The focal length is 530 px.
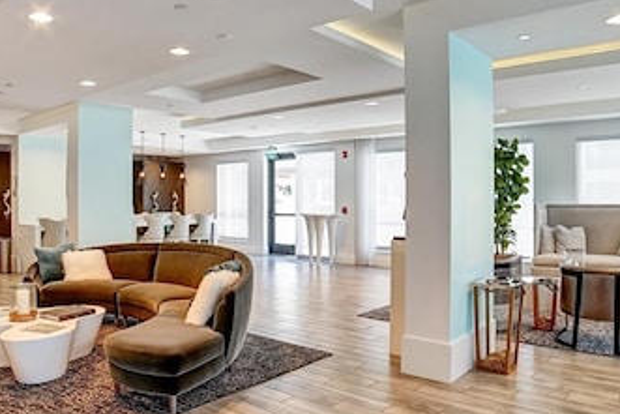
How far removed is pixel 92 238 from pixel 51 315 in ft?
9.77

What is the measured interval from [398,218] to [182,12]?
7.72 m

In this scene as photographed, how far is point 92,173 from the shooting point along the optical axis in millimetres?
7042

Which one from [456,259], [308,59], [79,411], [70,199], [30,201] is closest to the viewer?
[79,411]

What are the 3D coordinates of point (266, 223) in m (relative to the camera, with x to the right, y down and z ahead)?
(-1.05, 0.41, 12.66)

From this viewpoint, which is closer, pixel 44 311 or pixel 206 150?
pixel 44 311

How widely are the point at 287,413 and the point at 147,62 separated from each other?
3462mm

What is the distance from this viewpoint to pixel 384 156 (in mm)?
10753

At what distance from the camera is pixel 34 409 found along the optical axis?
333 cm

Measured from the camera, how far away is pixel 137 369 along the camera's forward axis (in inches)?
130

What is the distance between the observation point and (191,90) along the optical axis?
286 inches

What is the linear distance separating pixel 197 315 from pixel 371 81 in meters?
3.53

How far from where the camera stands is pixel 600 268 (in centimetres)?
487

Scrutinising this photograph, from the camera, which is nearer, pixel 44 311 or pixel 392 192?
pixel 44 311

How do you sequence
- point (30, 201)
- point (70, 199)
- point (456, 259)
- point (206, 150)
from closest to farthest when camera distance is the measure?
point (456, 259) → point (70, 199) → point (30, 201) → point (206, 150)

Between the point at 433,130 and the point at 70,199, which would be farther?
the point at 70,199

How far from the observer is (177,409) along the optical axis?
3.33 m

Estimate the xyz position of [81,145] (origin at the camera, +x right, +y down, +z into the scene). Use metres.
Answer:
(-3.06, -0.82, 6.94)

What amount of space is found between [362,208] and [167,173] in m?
6.39

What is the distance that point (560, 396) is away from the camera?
12.1 feet

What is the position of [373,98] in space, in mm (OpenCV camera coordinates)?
(845, -1457, 7088)

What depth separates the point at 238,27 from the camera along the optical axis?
3.99 meters

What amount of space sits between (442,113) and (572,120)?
5.25 m
